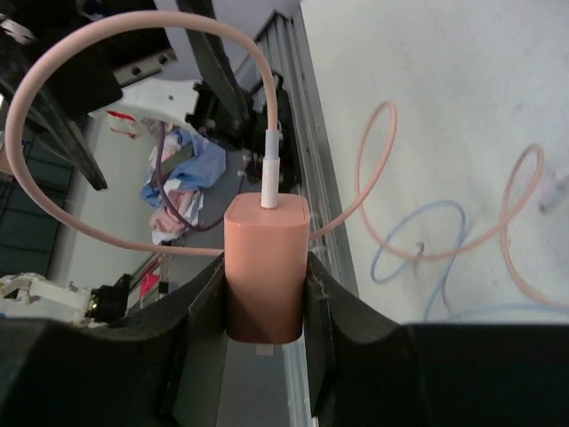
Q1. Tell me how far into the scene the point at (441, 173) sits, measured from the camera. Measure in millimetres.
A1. Approximately 328 millimetres.

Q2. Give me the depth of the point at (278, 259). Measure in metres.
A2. The depth is 0.106 metres.

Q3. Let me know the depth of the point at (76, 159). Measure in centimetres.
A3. Roughly 17.8 centimetres from the viewpoint.

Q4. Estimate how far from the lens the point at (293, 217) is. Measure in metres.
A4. I'd say 0.110 metres.

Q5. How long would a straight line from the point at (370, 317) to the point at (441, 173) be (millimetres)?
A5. Just about 287 millimetres.

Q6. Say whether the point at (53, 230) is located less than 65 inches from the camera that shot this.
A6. no

